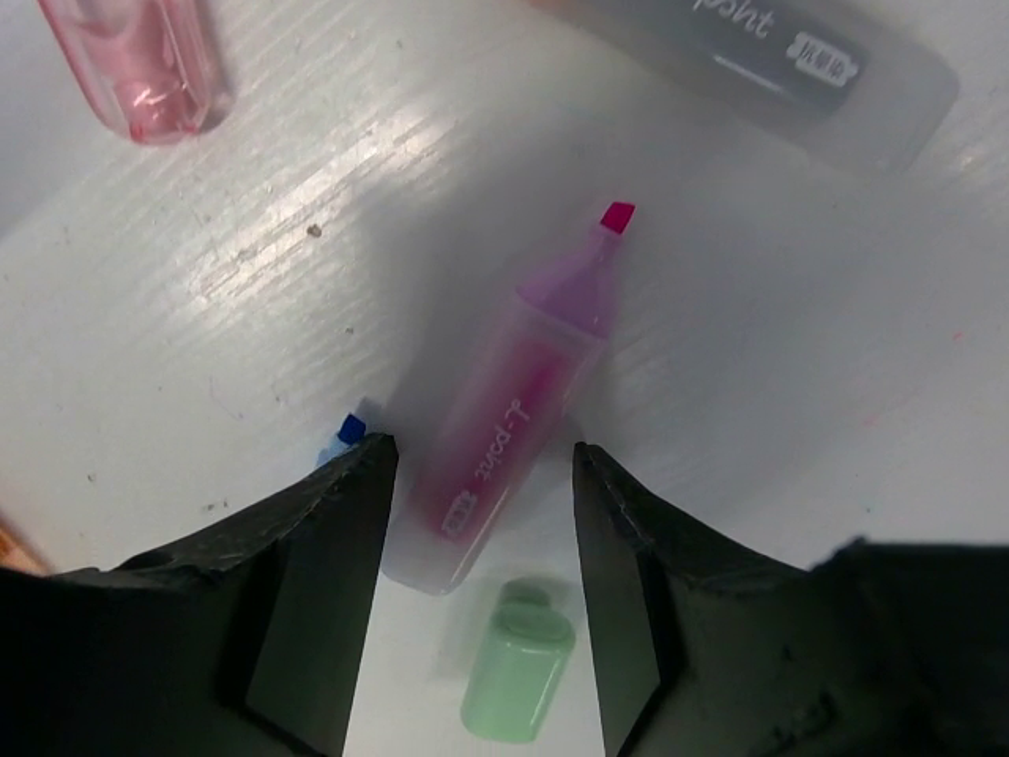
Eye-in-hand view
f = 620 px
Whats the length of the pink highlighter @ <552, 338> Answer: 107 millimeters
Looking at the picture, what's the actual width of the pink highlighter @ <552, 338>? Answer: 22 millimeters
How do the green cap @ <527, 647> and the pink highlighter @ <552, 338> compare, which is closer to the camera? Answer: the pink highlighter
